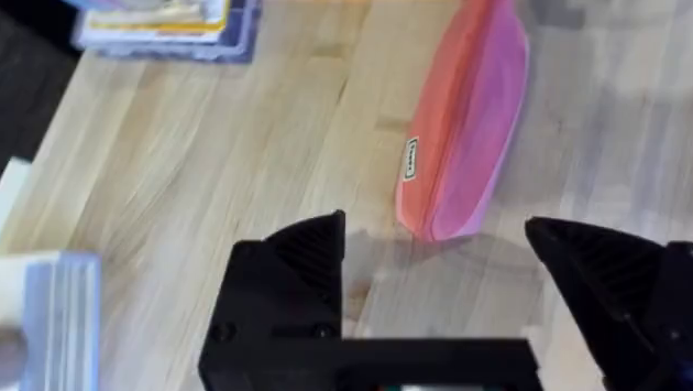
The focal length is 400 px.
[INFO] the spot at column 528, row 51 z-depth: 358 millimeters
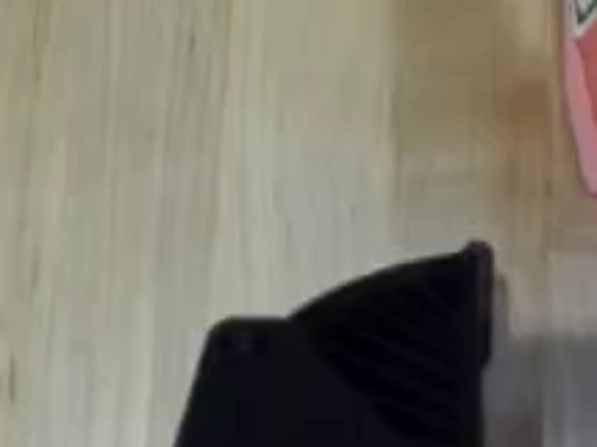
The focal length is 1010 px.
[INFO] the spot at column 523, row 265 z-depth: 262 millimeters
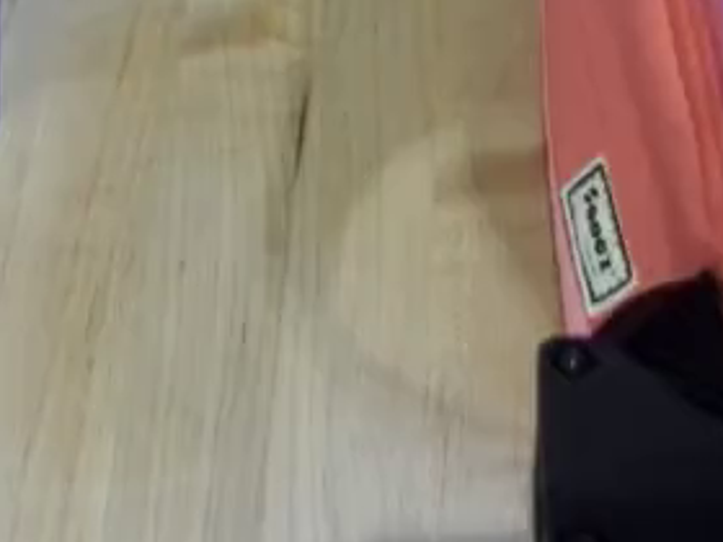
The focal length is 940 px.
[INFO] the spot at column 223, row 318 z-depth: 300 millimeters
